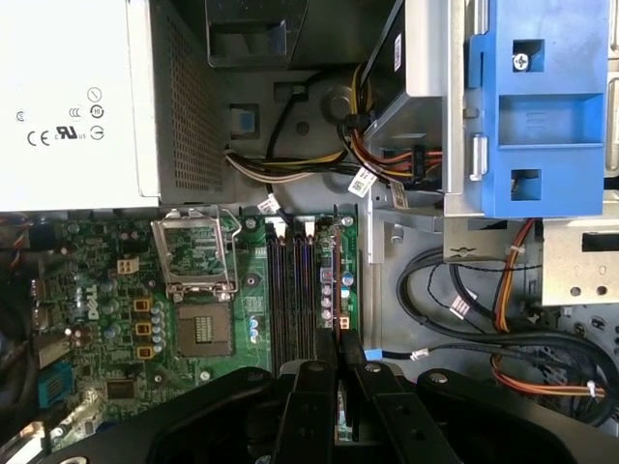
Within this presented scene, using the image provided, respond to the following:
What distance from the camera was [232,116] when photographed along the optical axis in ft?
0.936

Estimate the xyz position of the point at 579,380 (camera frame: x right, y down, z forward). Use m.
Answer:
(0.177, 0.094, 0.248)

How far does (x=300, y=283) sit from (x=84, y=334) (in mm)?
169

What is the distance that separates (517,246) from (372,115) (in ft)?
0.412

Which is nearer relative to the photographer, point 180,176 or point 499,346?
point 180,176

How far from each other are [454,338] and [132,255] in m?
0.256

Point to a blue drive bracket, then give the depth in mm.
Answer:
[537,116], 134 mm

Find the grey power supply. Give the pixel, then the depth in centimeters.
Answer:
(77, 96), 13.7 centimeters

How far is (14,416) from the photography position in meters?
0.223

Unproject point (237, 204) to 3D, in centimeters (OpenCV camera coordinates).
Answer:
(-5.6, -2.5, 29.3)

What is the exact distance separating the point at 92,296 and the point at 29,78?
19.3cm

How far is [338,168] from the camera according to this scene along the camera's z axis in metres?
0.280

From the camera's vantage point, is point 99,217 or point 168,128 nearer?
point 168,128

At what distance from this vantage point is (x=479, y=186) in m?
0.139

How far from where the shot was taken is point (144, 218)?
284mm

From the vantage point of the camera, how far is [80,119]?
138 millimetres

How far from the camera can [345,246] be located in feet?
0.942

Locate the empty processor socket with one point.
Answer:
(203, 329)

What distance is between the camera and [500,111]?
0.133 m

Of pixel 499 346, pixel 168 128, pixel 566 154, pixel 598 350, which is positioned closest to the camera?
pixel 566 154
